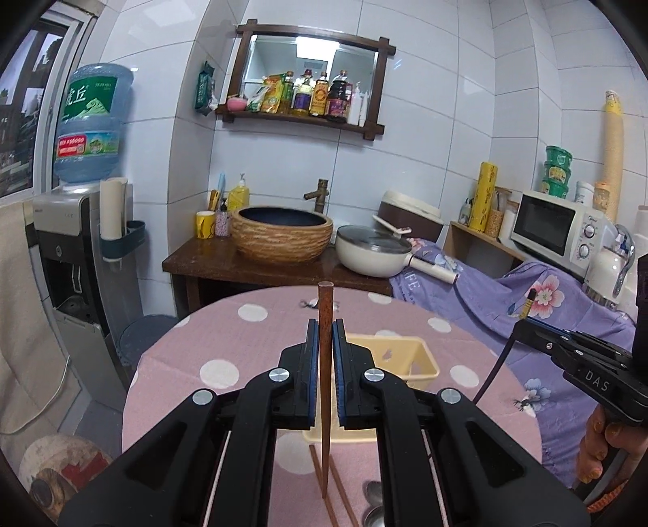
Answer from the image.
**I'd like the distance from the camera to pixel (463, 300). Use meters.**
approx. 0.757 meters

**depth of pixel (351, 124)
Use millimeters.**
approx. 965 millimeters

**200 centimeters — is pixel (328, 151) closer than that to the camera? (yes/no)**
yes

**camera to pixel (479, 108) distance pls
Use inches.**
approx. 40.3 inches

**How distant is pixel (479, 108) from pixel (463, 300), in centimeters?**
approx. 113.3 centimeters

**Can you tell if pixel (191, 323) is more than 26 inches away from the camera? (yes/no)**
no

